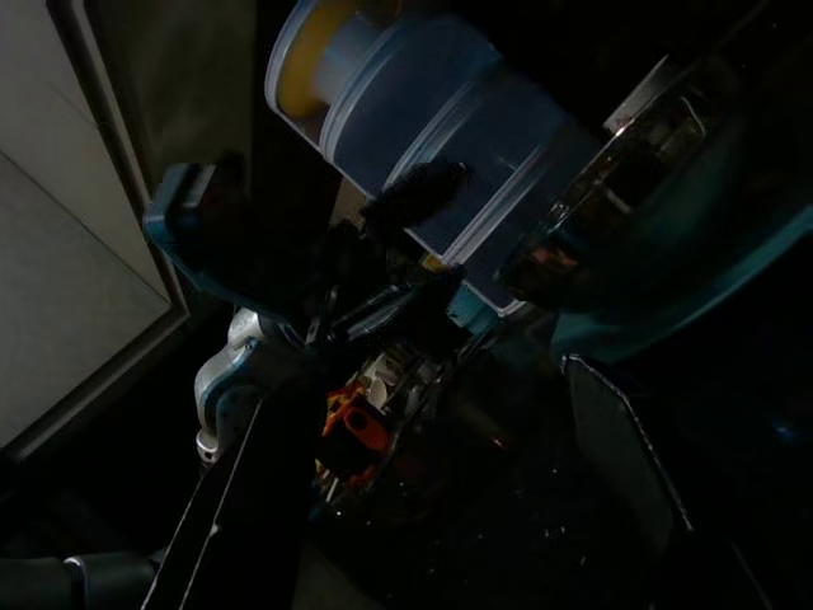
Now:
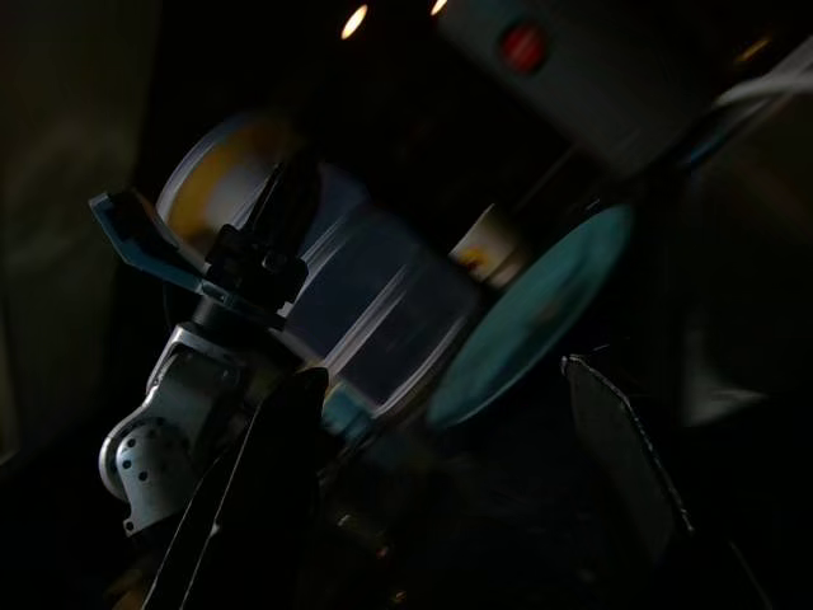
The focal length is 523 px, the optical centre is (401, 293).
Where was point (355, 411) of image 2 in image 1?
[478, 306]
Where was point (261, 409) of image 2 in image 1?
on the gripper
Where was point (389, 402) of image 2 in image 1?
[515, 301]
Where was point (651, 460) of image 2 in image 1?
on the gripper
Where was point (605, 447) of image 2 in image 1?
on the gripper
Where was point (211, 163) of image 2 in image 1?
[317, 25]
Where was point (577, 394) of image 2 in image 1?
on the gripper
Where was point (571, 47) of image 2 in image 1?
out of view
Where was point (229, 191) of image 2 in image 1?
[338, 58]
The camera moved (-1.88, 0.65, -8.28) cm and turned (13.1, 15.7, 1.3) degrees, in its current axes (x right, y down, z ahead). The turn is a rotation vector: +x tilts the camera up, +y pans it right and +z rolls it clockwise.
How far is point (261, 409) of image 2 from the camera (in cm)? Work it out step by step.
Same point in image 1: it moves with the camera, so can't triangulate
Estimated depth ≈ 8.8 cm
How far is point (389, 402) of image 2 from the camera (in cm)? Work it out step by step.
Same point in image 1: (515, 301)
Lens distortion: small
Without the rotation = (515, 301) rotated by (-13.1, -15.7, -1.3) degrees = (372, 421)
Disparity in y = 421 - 402 = 19 px
Pixels from centre = 421 - 293 = 128 px
Depth = (focal length × move down - pixels from centre × move ahead) / disparity = (523 × 0.65 - 128 × (-8.28)) / 19 = (339.95 - (-1059.84)) / 19 = 1399.79 / 19 = 73.7 cm
